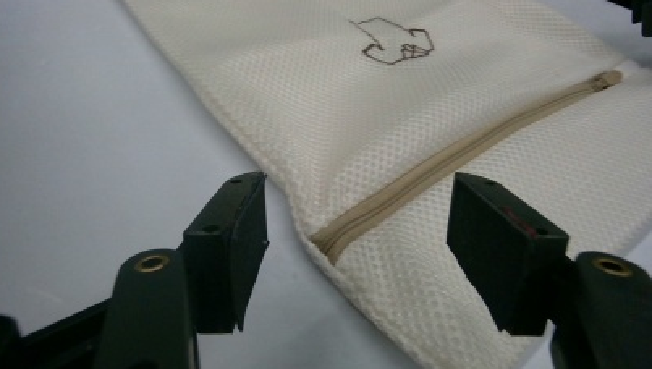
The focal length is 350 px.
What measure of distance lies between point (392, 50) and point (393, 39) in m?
0.016

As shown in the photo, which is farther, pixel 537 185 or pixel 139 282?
pixel 537 185

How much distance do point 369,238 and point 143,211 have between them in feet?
0.338

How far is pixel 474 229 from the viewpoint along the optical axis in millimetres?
90

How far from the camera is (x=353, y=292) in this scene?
14.3 cm

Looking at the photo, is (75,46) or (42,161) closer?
(42,161)

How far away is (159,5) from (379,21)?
16.7 cm

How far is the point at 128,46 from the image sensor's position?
9.05 inches

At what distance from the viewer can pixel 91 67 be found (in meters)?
0.215

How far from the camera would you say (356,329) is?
0.138m

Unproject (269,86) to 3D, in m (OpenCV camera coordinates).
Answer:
(-0.034, -0.060, 0.213)

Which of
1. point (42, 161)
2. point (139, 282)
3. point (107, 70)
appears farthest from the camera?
point (107, 70)

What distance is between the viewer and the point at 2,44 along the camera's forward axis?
22.0 cm

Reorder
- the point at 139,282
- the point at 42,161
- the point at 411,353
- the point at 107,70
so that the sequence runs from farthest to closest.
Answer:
the point at 107,70
the point at 42,161
the point at 411,353
the point at 139,282

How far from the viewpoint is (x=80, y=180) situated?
0.540ft

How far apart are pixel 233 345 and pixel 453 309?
0.281 ft

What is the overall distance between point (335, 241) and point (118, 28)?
0.718ft

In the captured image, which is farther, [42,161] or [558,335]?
[42,161]

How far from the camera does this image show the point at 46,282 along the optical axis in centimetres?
13.5

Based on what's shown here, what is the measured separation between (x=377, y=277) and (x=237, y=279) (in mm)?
85

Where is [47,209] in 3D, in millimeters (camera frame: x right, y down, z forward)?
(-123, 11, 154)

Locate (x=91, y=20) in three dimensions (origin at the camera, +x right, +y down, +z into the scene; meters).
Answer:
(-0.167, -0.117, 0.246)

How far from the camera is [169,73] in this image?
216mm
